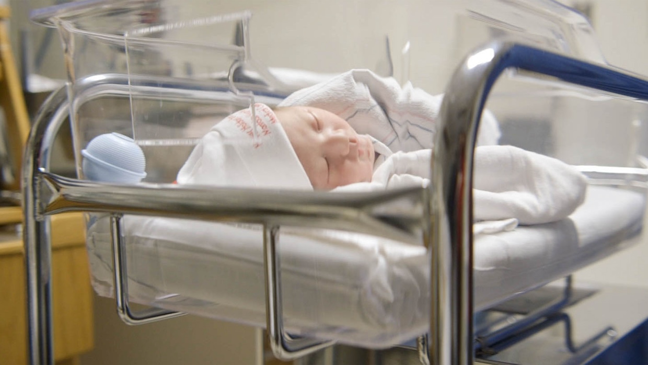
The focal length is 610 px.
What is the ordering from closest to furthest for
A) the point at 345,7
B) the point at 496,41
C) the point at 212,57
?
the point at 496,41, the point at 345,7, the point at 212,57

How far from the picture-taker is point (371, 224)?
379 millimetres

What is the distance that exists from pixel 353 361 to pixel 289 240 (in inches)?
12.7

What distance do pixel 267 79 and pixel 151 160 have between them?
0.15m

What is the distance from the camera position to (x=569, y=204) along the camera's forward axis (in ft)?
2.08

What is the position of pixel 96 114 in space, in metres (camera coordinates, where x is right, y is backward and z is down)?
(-0.24, -0.63, -0.07)

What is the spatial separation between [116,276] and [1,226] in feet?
2.61

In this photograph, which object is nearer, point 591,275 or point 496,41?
point 496,41

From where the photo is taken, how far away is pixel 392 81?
1.76 ft

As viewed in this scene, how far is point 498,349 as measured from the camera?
0.74 m

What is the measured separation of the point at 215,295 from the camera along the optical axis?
513 millimetres

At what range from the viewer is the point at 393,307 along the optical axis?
41cm

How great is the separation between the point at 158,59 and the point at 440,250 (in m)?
0.39

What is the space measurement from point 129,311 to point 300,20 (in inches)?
12.5

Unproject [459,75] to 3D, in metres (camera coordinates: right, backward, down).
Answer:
(0.09, -0.39, -0.07)

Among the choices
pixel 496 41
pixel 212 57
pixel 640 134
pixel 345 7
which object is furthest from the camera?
pixel 640 134

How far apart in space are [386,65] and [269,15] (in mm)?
125

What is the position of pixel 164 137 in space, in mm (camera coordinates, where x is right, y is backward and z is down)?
(-162, -619, -46)

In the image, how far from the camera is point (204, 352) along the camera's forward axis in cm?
142

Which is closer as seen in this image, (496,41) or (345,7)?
(496,41)

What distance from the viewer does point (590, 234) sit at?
68cm

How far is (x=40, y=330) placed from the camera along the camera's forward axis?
2.13 ft

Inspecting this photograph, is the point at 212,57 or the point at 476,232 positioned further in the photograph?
the point at 212,57
